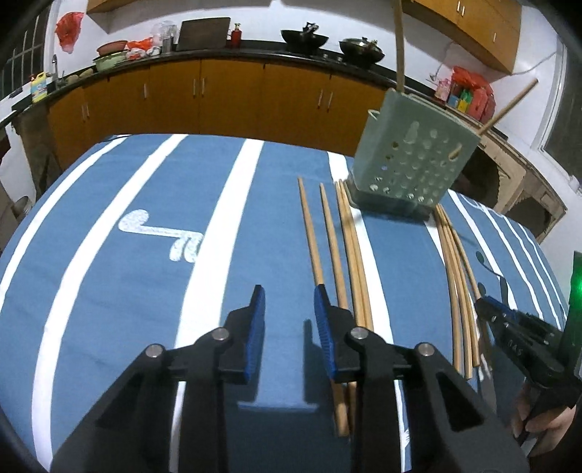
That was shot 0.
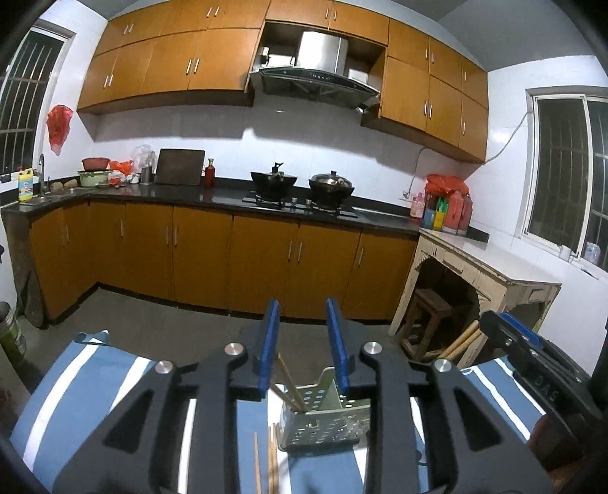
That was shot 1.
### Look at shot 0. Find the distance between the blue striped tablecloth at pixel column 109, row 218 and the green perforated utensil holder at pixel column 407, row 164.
Going straight from the blue striped tablecloth at pixel column 109, row 218 to the green perforated utensil holder at pixel column 407, row 164 covers 0.324 m.

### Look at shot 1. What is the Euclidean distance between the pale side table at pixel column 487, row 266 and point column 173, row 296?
Going straight from the pale side table at pixel column 487, row 266 to point column 173, row 296 covers 1.815 m.

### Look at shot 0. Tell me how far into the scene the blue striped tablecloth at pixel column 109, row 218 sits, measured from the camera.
Along the camera's viewing axis, the blue striped tablecloth at pixel column 109, row 218 is 0.177 m out.

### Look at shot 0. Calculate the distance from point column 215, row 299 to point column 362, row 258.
distance from point column 215, row 299 to point column 362, row 258 is roughly 0.137 m

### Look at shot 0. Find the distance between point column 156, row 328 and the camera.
The camera's distance to point column 156, row 328 comes out to 0.126 m.

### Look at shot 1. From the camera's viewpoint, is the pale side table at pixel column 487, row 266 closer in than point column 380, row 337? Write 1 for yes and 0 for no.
1

